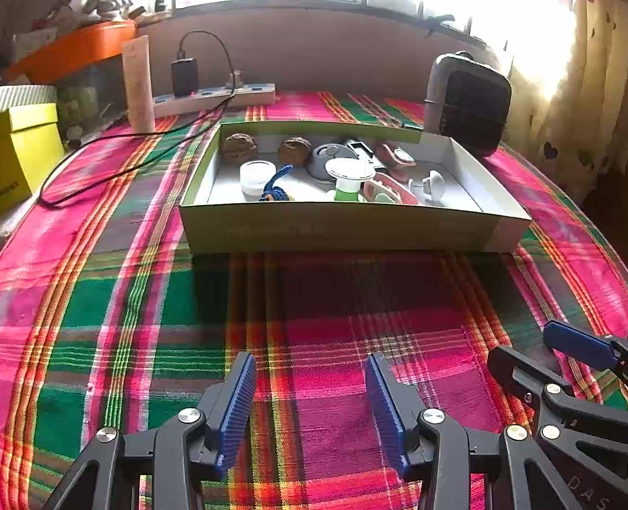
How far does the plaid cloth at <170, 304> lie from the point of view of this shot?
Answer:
Its depth is about 0.142 meters.
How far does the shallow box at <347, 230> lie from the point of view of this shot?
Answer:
Its depth is about 0.166 meters.
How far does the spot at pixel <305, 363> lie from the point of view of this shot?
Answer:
Its depth is about 0.125 meters.
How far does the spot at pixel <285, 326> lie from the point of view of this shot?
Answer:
Its depth is about 0.139 meters.
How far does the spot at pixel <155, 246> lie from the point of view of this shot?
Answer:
Its depth is about 0.172 meters.
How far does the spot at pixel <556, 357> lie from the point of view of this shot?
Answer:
Its depth is about 0.130 meters.
